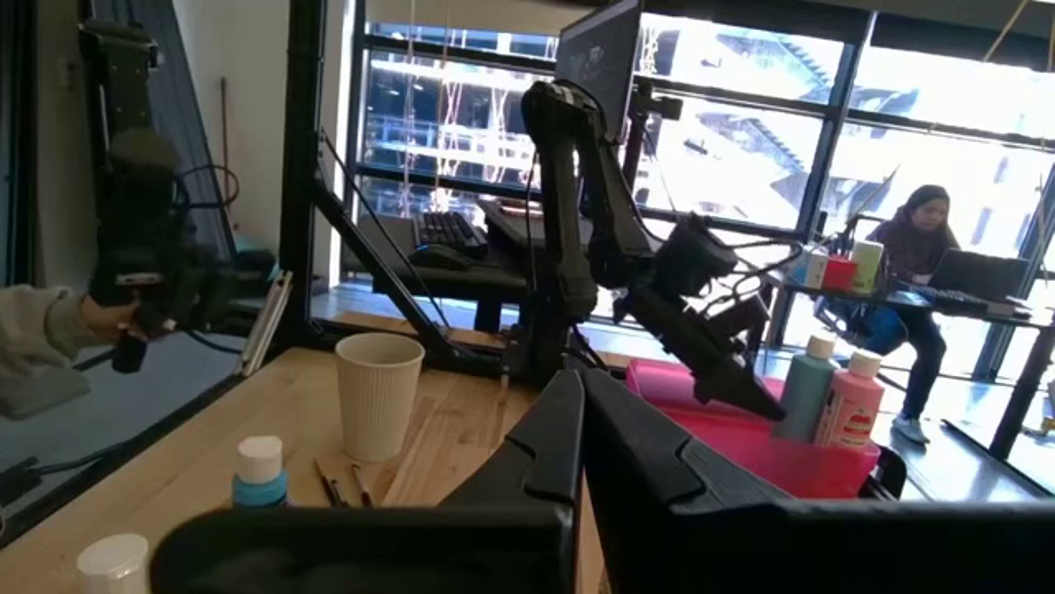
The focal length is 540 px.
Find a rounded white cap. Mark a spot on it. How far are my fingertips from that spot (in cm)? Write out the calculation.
Where the fingertips would meet: at (590, 389), depth ≈ 10.9 cm
Rounded white cap: at (257, 471), depth ≈ 34.2 cm
Ahead = object depth - fingertip depth = 34.2 - 10.9 = 23.3 cm
Right of the fingertips ≈ -19.0 cm
Down from the fingertips ≈ 9.3 cm
Distance = √(ahead² + right² + down²) = √(23.3² + (-19.0)² + 9.3²) = 31.5 cm
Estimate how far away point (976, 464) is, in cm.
253.7
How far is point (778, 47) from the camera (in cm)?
330.0
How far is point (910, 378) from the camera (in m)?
2.840
